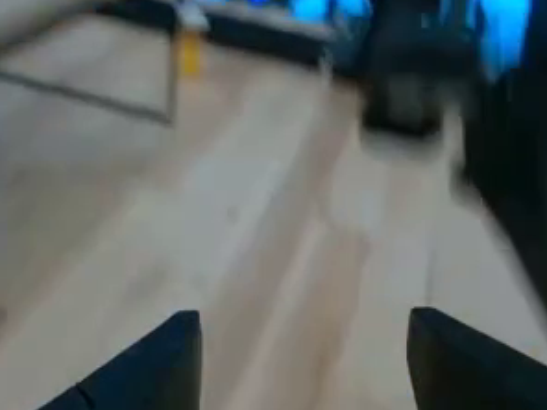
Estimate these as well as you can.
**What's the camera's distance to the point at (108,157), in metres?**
0.477

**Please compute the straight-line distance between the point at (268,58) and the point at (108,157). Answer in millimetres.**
302

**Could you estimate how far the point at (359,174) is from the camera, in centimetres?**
52.0

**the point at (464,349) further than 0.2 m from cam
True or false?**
False.

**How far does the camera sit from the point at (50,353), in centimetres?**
30.6

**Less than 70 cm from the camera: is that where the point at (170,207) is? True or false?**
True.

